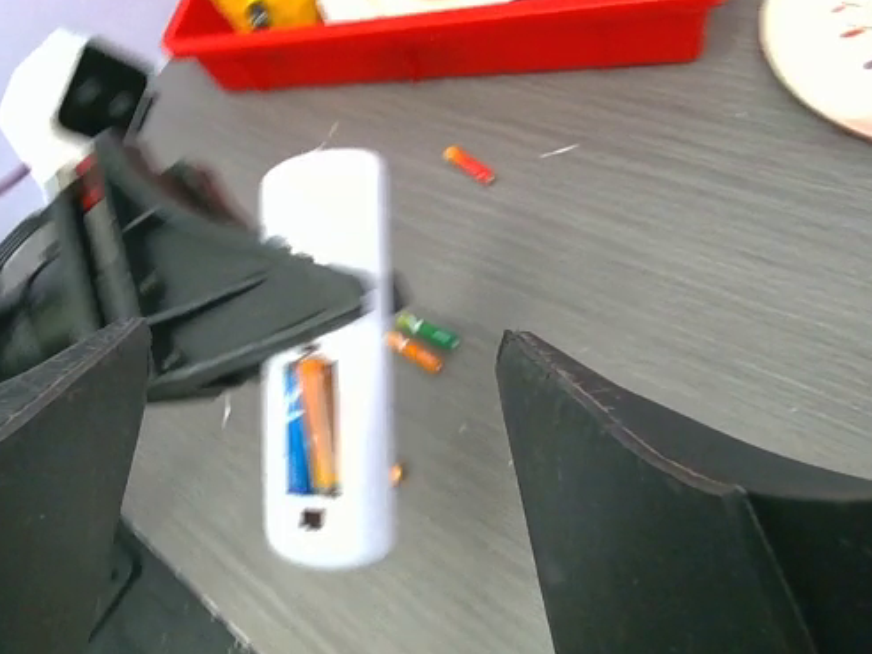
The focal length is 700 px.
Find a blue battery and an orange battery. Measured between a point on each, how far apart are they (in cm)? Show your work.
Blue battery: pixel (293, 397), depth ≈ 23.1 cm
Orange battery: pixel (318, 371), depth ≈ 22.8 cm
Difference in the image plane ≈ 1.3 cm
Depth difference = 23.1 - 22.8 = 0.3 cm
Distance = √(difference in the image plane² + depth difference²) = √(1.3² + 0.3²) = 1.3 cm
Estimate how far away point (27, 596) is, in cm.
9.3
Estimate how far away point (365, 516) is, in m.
0.221
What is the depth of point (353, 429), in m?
0.225
